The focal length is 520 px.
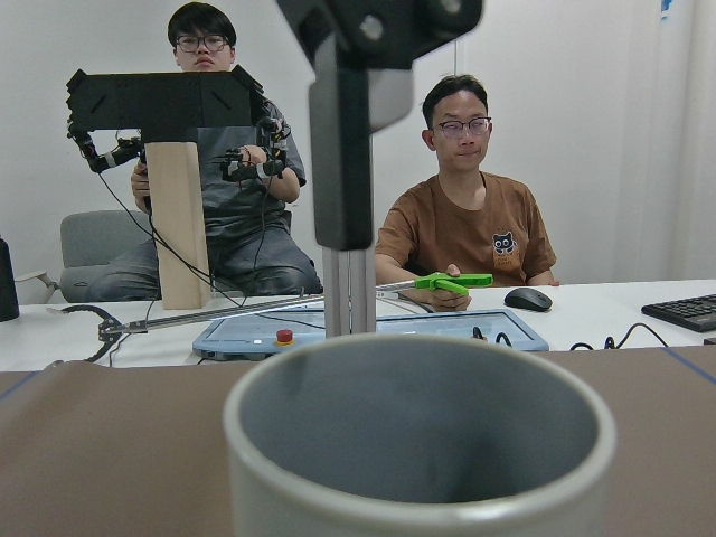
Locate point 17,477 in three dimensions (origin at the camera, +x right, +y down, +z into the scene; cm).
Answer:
(-28.9, 17.8, 43.4)

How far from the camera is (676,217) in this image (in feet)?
7.669

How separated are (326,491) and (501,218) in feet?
4.968

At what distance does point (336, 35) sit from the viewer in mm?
114

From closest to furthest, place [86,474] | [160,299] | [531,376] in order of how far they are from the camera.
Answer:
[531,376]
[86,474]
[160,299]

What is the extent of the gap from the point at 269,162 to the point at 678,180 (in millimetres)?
1924

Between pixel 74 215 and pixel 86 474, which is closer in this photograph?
pixel 86 474

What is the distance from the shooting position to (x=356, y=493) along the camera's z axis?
15.3cm

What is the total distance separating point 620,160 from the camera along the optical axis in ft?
8.384

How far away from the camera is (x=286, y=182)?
1682mm

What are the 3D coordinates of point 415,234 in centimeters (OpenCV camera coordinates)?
(16.3, -9.5, 150.3)

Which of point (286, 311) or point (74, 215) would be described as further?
point (74, 215)

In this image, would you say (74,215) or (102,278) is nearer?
(102,278)

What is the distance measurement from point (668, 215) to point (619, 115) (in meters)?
0.534

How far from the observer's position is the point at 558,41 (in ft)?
7.923

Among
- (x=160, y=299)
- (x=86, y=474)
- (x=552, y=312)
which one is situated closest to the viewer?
(x=86, y=474)

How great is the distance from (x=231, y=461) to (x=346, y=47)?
91mm

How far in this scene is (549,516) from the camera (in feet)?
0.291

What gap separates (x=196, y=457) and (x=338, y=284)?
0.241 m

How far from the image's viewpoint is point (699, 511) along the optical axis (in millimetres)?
371

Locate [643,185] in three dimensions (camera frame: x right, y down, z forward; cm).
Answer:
(133.2, -38.3, 242.1)

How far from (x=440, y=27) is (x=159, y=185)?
1.171 m

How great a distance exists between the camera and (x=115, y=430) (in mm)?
505
